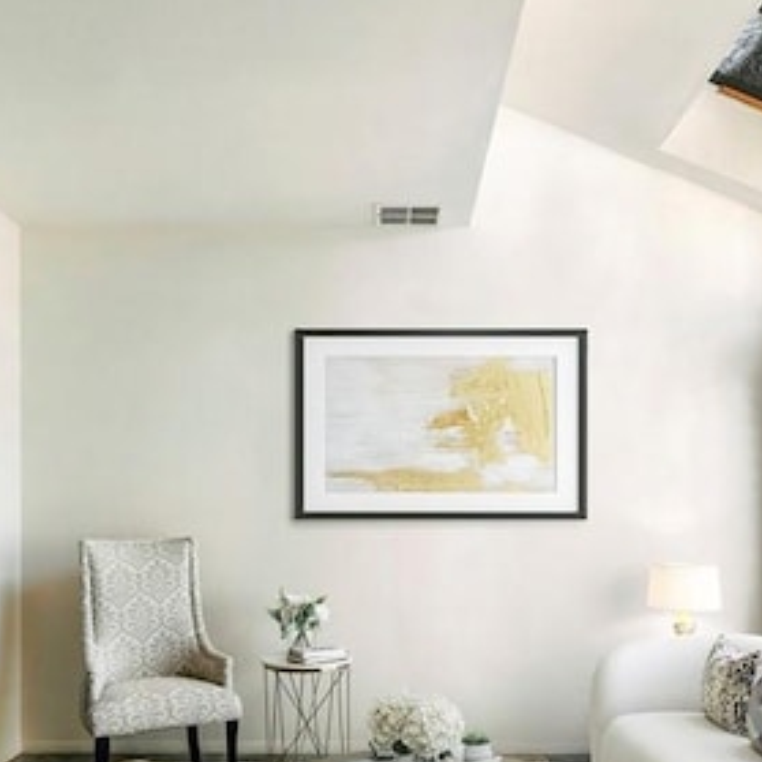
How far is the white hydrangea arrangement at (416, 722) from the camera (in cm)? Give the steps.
Opposite edges: (368, 723), (464, 728)
True size ≈ 33.1 cm
Size in pixels = √((464 − 368)² + (728 − 723)²) = 96 px
Focal length ≈ 980 px
Distance = focal length × true size / size in pixels = 980 × 33.1 / 96 = 337.9 cm
